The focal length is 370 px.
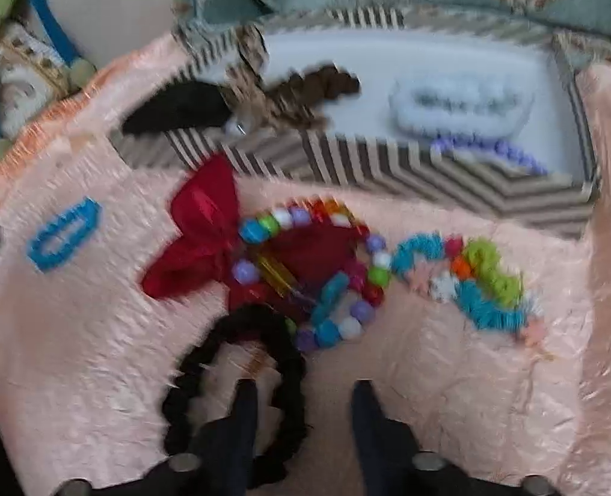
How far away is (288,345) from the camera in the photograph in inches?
5.09

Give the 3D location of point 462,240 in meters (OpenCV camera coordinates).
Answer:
(0.067, -0.004, 0.148)

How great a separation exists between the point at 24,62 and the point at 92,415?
813 mm

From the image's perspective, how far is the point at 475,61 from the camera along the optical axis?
0.271 m

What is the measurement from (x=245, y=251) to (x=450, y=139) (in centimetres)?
13.7

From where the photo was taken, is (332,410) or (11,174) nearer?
(332,410)

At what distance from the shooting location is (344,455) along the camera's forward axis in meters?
0.110

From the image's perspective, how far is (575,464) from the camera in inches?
3.27

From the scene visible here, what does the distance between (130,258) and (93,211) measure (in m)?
0.074

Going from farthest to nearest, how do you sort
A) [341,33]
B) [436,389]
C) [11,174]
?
[11,174], [341,33], [436,389]

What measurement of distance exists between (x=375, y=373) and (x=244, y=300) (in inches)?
2.23

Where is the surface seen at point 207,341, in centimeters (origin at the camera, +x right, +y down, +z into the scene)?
(-3.8, 3.5, 13.5)

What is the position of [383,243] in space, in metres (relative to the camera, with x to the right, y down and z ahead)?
(0.035, -0.003, 0.164)

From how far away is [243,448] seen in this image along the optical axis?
0.084 meters

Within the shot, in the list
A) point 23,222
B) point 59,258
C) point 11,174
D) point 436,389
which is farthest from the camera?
point 11,174

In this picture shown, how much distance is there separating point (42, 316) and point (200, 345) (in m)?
0.138

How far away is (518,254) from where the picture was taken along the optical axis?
0.493ft

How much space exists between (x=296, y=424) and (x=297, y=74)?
9.81 inches

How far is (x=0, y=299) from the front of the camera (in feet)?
0.704

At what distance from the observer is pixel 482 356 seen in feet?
0.402

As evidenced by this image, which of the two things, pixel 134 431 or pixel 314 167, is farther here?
pixel 314 167

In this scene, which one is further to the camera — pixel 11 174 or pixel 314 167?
pixel 11 174

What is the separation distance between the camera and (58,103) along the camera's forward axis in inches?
18.66
